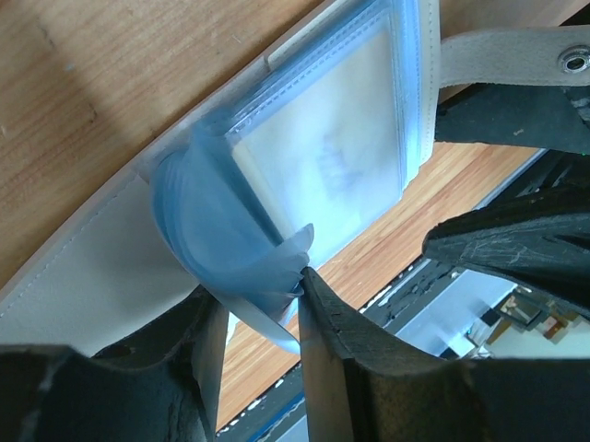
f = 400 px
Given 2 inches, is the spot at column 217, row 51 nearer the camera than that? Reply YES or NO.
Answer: NO
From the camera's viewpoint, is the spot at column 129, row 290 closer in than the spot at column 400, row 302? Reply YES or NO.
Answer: YES
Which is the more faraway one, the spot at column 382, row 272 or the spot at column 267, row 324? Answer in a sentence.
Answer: The spot at column 382, row 272 sits farther back.
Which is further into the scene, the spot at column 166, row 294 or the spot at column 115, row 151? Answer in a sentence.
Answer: The spot at column 166, row 294 is farther.
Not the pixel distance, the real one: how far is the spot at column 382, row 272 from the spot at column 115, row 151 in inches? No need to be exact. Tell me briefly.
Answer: Around 8 inches.
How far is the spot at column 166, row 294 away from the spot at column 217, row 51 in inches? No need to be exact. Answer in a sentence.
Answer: It's about 3 inches.
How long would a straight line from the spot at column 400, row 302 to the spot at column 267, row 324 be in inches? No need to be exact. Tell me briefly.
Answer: approx 9 inches
